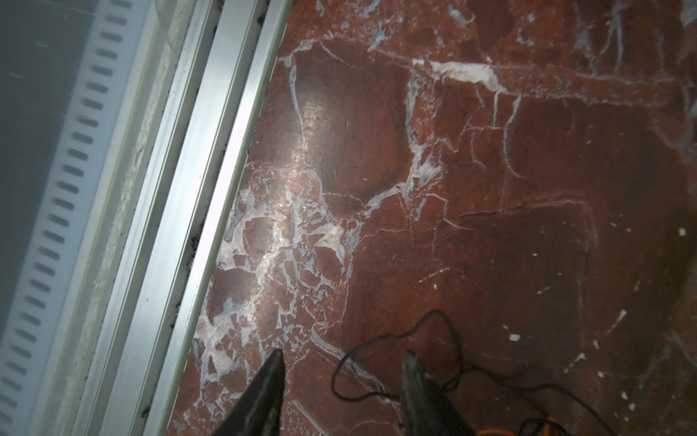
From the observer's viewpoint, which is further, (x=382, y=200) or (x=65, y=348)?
(x=65, y=348)

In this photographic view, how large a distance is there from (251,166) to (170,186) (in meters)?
0.057

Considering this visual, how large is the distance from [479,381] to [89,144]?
0.282m

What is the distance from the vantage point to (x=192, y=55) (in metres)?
0.161

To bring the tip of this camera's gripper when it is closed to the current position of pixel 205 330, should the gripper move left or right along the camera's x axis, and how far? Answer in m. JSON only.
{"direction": "left", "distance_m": 0.084}

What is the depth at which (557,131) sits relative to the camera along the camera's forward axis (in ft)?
0.442

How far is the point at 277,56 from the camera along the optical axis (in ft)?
0.507

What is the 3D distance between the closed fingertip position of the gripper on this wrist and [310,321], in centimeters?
5.7

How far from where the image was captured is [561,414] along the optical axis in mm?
132

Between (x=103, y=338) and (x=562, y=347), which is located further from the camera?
(x=103, y=338)

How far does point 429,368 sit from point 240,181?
0.155m

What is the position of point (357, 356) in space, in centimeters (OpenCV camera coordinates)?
(1.0, 7.5, 14.5)

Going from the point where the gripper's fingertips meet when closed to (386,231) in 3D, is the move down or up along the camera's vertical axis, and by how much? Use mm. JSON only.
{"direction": "up", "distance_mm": 44}

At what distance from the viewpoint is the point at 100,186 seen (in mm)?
165

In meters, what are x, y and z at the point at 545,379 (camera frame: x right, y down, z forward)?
(0.112, 0.081, 0.133)

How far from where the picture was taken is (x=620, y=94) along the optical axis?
0.431ft

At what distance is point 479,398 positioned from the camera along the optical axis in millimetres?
137

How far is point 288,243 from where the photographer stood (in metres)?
0.151

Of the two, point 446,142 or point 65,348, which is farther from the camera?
point 65,348

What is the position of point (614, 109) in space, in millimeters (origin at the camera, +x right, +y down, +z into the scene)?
(147, -55, 132)

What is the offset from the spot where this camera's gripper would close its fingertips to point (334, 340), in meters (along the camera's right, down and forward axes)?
(-0.002, 0.017, 0.052)

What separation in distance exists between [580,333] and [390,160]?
0.135m

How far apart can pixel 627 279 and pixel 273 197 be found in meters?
0.199

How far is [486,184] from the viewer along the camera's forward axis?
13.9 centimetres

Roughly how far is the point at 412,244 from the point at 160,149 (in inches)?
6.74
